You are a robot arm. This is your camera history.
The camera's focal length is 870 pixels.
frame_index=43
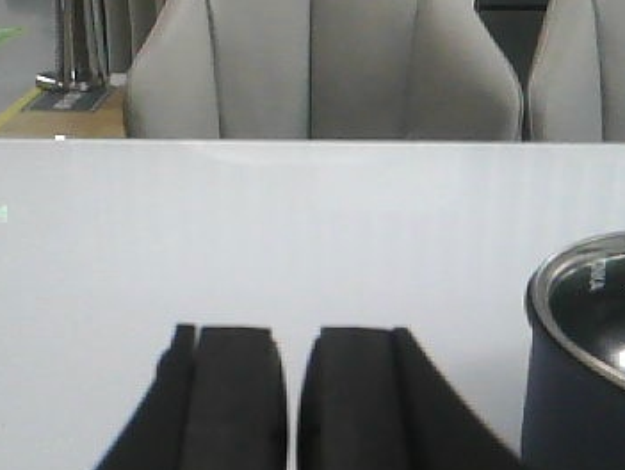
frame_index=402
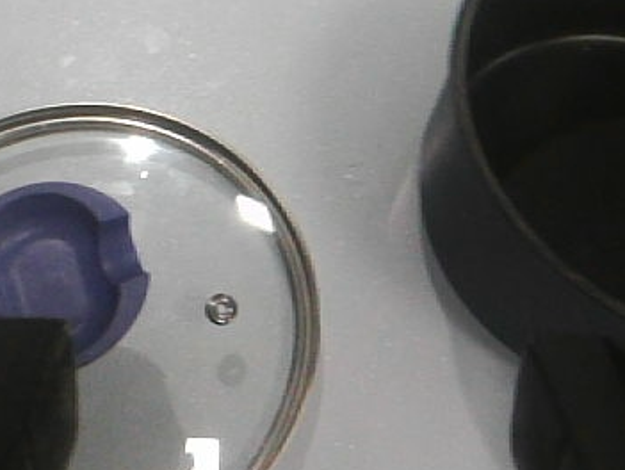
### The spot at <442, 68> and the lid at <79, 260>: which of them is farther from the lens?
spot at <442, 68>

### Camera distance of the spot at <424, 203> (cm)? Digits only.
32.4

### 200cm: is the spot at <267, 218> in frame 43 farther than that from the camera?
no

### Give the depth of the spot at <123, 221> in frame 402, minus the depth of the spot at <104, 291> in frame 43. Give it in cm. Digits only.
-30.7

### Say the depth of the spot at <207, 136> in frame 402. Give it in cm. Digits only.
33.4

